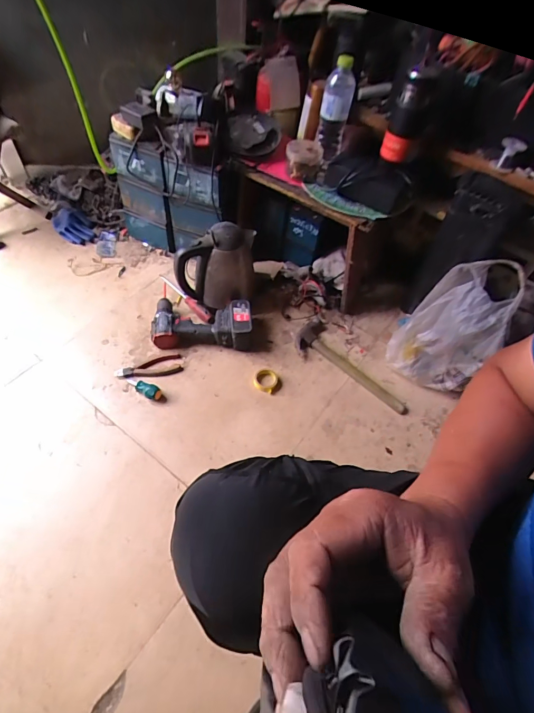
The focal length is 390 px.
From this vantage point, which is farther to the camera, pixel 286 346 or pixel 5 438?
pixel 286 346

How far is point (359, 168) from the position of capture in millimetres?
892

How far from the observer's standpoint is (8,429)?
831mm

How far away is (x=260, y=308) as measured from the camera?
1116 millimetres

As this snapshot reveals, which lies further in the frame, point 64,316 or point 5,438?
point 64,316

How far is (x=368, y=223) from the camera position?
0.910 meters

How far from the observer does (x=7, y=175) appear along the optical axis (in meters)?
1.285

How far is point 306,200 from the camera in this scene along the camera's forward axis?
0.941 metres

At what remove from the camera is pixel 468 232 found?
893 mm

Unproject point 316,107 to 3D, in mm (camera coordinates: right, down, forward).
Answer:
(130, -655, 1019)

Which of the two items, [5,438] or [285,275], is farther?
[285,275]

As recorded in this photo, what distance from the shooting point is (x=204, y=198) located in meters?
1.013

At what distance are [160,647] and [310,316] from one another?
794 mm

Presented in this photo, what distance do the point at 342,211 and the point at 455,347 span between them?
0.420 meters

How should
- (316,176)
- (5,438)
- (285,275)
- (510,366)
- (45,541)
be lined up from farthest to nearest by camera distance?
1. (285,275)
2. (316,176)
3. (5,438)
4. (45,541)
5. (510,366)

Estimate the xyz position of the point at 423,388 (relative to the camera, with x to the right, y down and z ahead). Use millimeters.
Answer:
(395, 82, 980)

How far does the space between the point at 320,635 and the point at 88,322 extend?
0.988 m

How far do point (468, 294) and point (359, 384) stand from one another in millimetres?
317

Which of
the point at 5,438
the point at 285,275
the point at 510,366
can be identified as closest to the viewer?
the point at 510,366

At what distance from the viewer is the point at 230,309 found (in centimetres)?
98.8

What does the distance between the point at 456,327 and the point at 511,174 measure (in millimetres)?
405

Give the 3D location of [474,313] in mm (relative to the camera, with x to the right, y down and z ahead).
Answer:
(442, -92, 827)

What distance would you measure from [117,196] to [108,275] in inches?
10.57
